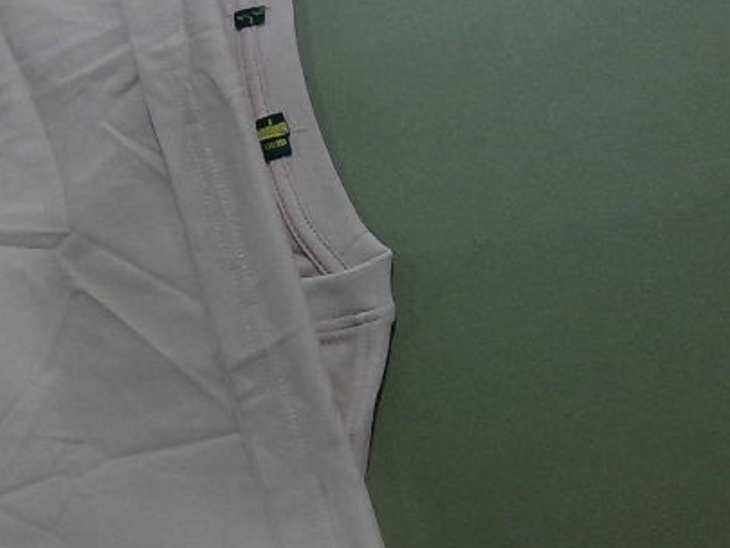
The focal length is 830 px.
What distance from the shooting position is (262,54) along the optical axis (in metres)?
0.32

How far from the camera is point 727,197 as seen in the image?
0.933 ft

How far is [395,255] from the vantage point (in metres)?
0.30

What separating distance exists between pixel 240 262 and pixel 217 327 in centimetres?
2.6

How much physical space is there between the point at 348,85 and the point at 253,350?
106 millimetres

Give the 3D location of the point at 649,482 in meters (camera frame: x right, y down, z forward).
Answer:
(0.094, 0.069, 0.277)

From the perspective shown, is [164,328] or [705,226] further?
[164,328]

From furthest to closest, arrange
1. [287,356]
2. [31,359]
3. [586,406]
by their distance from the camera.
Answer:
[31,359], [287,356], [586,406]

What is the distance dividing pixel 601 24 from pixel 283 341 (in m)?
0.16

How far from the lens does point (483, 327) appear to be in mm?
294

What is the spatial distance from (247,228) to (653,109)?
0.490 feet

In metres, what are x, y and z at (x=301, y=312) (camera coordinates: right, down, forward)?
(-0.023, 0.014, 0.305)

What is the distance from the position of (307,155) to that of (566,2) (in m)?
0.11

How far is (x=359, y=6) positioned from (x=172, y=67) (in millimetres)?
77

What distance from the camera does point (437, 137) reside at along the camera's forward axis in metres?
0.31

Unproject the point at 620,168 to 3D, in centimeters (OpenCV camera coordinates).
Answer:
(8.8, -3.6, 29.2)

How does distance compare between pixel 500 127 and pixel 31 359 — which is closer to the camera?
pixel 500 127

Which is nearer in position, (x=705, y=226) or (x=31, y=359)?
(x=705, y=226)

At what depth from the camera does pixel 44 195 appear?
1.090 ft

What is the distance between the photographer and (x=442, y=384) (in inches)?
11.58

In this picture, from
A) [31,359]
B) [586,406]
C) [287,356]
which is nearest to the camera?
[586,406]

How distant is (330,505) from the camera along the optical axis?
0.29 m

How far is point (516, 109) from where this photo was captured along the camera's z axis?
11.89 inches
